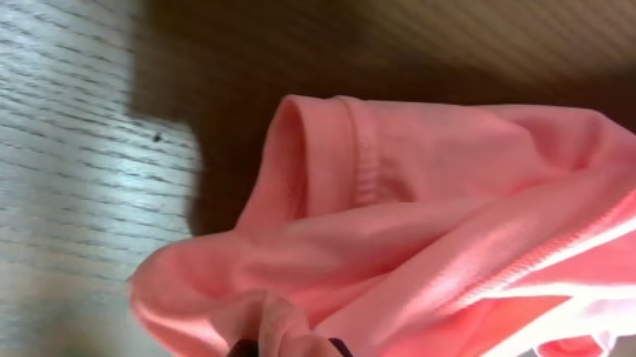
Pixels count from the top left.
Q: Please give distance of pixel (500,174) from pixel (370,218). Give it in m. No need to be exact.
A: Around 0.05 m, point to point.
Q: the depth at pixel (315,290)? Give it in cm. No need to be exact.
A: Roughly 13 cm from the viewpoint.
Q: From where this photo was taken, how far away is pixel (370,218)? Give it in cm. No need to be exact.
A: It's about 13 cm away.
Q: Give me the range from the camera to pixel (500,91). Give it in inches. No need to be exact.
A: Its depth is about 6 in.
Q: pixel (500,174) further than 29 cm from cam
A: no
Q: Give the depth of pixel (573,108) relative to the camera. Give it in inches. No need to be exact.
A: Looks like 7 in.
